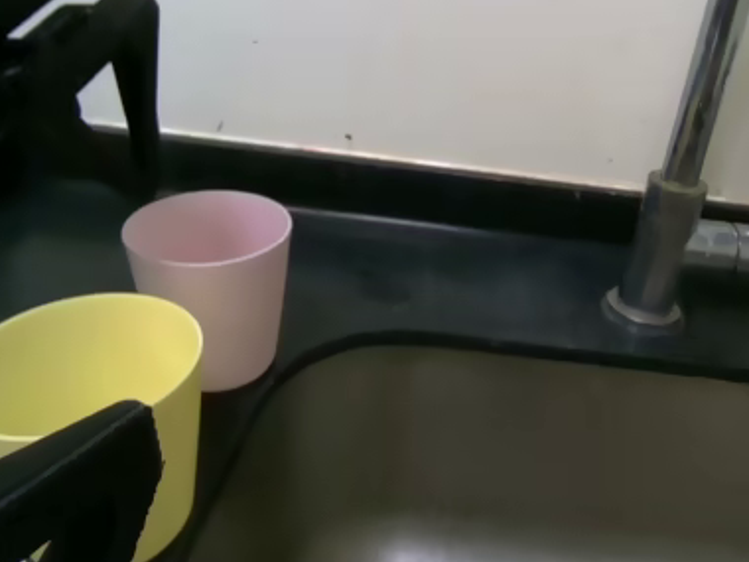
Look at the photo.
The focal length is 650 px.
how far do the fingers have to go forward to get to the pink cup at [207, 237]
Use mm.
226 millimetres.
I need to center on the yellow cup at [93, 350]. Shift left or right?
Left for the yellow cup at [93, 350].
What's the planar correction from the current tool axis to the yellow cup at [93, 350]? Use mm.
Move 153 millimetres left and 91 millimetres down.
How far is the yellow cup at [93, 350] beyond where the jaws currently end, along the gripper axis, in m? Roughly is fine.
Something like 0.13 metres.
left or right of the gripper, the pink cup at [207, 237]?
Left, I think.
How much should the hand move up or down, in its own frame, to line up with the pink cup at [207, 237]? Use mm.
Move 96 millimetres down.
